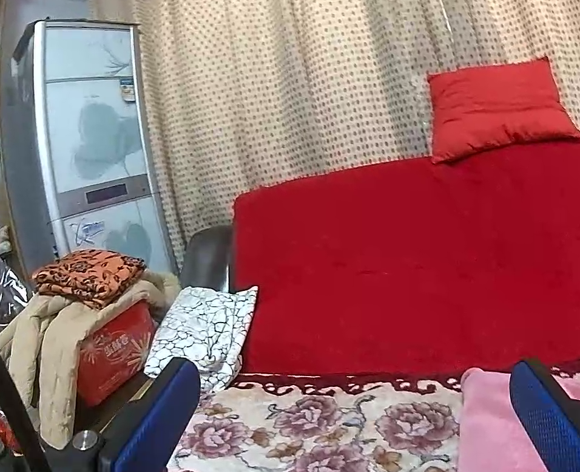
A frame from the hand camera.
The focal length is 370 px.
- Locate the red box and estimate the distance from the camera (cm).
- (114, 352), 83.3 cm
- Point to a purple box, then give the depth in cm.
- I don't see the purple box anywhere in the frame.
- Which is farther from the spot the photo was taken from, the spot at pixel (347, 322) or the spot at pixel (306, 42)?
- The spot at pixel (306, 42)
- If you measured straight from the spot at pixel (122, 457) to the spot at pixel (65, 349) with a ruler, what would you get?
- 78.8 cm
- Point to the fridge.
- (81, 140)
